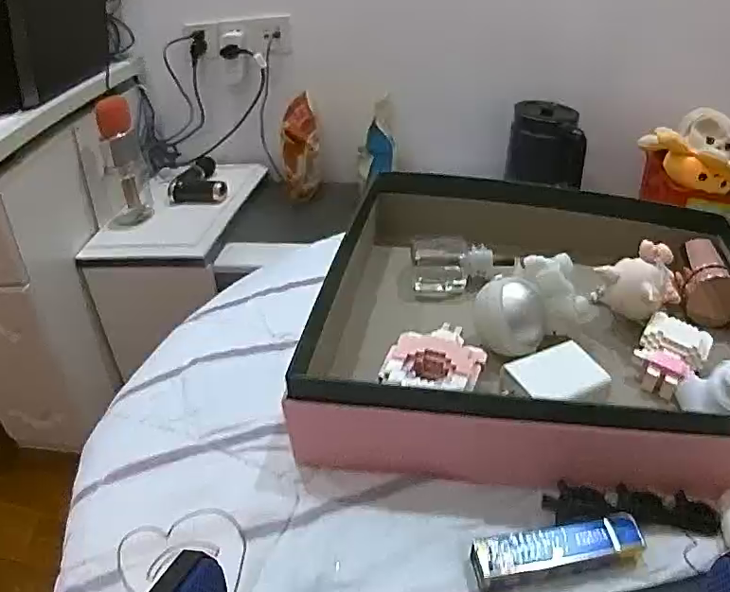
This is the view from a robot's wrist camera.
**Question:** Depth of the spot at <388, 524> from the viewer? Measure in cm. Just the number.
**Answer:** 25.7

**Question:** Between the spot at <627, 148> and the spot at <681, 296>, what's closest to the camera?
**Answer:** spot at <681, 296>

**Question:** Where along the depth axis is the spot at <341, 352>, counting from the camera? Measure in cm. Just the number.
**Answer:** 35.2

